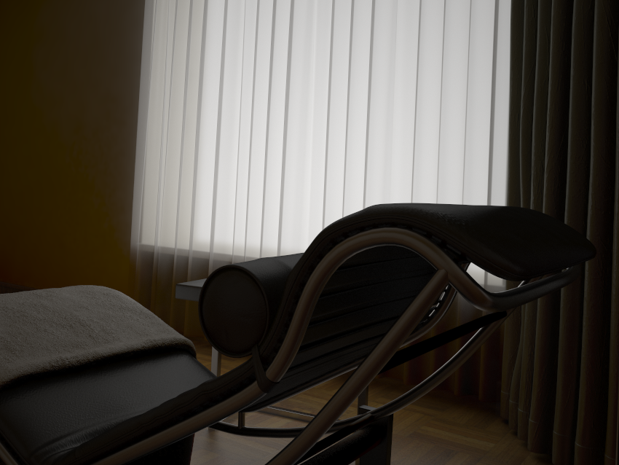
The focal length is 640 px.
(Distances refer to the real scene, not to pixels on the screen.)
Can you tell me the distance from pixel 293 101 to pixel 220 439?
157 cm

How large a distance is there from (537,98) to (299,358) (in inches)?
63.1

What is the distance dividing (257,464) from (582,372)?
3.24 ft

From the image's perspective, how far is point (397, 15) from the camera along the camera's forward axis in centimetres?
273

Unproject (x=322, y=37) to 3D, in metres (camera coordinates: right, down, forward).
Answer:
(0.06, -0.90, 2.93)

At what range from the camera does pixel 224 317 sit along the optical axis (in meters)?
0.91

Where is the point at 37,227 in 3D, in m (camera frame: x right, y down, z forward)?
(-1.83, -0.04, 4.27)

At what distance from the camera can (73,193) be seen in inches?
160

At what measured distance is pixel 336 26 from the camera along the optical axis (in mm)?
2885

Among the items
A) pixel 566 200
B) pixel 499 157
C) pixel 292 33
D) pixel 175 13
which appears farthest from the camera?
pixel 175 13

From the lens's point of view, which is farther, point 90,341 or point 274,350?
point 90,341

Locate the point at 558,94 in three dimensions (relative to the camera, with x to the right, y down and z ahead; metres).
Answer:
(0.80, -0.45, 2.07)

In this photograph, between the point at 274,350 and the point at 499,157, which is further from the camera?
the point at 499,157

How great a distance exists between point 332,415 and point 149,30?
3.20 metres

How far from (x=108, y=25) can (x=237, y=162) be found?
1.40 m

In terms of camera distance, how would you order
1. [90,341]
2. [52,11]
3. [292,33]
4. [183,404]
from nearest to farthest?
[183,404]
[90,341]
[292,33]
[52,11]

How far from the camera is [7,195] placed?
446cm

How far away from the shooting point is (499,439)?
229 centimetres

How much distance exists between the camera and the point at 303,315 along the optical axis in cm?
83

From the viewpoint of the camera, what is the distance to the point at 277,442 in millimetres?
2148

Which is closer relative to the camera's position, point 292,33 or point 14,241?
point 292,33

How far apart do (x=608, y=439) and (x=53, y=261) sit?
343 centimetres

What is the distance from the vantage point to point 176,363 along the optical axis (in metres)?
1.62
